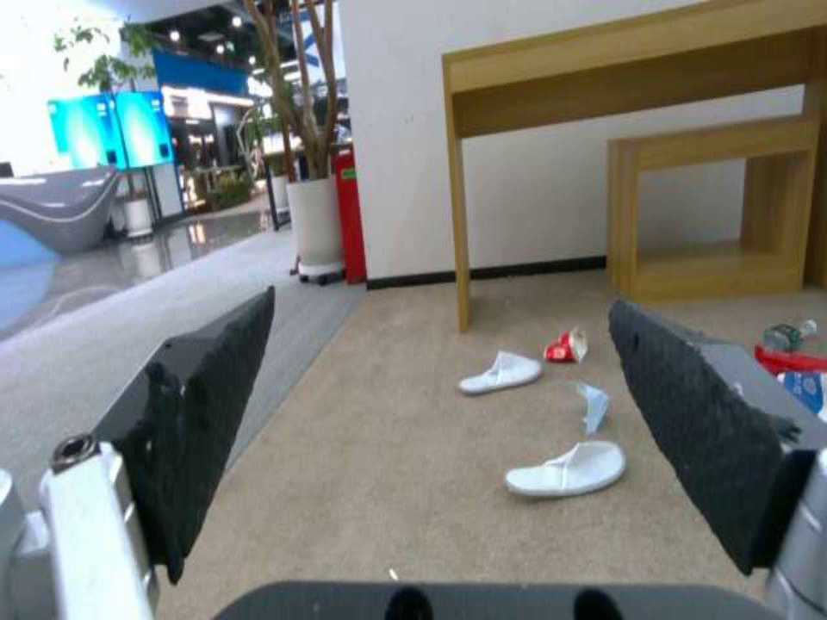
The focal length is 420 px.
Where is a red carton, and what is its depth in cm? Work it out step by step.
Pixel: (564, 346)
Opposite edges: (547, 346), (587, 346)
Size in the image = 587 - 547 = 40 px
True size: about 11.5 cm
Distance = focal length * true size / size in the image = 420 * 11.5 / 40 = 120.8 cm
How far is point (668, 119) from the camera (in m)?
1.846
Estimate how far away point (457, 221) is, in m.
1.485
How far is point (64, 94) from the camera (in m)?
5.625
